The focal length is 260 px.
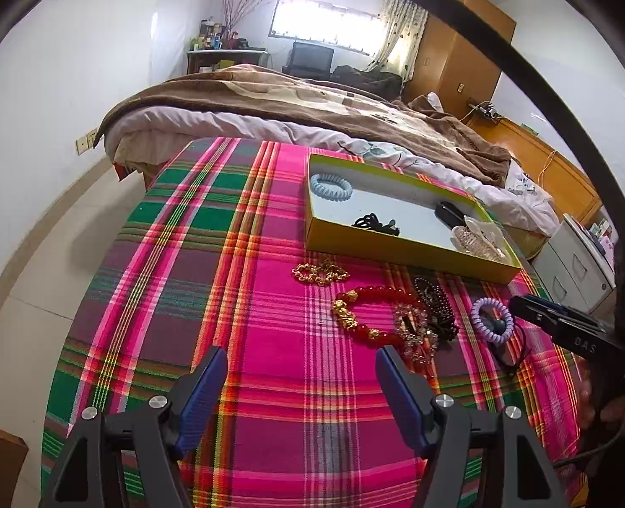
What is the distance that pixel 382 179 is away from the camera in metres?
0.337

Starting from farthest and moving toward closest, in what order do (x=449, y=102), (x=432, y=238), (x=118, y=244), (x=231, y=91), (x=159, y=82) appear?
(x=449, y=102) → (x=159, y=82) → (x=231, y=91) → (x=432, y=238) → (x=118, y=244)

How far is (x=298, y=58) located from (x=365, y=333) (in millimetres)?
2844

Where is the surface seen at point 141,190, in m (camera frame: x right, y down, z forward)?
(-0.845, -0.344, 1.057)

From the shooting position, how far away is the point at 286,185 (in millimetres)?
302

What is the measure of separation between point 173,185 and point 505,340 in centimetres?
39.2

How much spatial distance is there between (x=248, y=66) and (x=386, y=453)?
2.081 m

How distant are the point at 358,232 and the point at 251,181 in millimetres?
154

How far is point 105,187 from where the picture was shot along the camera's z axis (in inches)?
40.68

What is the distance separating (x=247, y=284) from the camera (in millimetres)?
186

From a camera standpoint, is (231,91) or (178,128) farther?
(231,91)

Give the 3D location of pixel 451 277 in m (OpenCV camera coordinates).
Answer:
(0.152, 0.022, 0.252)

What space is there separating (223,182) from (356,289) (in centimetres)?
19.9

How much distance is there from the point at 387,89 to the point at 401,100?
23.5 centimetres

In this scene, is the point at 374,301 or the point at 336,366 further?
the point at 374,301

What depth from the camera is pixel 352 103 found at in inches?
46.66

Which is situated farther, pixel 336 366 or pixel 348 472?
pixel 336 366

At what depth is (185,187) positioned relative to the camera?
0.260 metres

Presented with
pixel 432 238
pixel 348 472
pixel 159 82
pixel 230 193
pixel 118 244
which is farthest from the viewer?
pixel 159 82

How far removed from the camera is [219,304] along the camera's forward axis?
168mm

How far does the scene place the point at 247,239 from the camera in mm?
220

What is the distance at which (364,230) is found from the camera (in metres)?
0.209

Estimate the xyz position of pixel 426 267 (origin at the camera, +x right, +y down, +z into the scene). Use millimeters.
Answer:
(117, 12, 246)
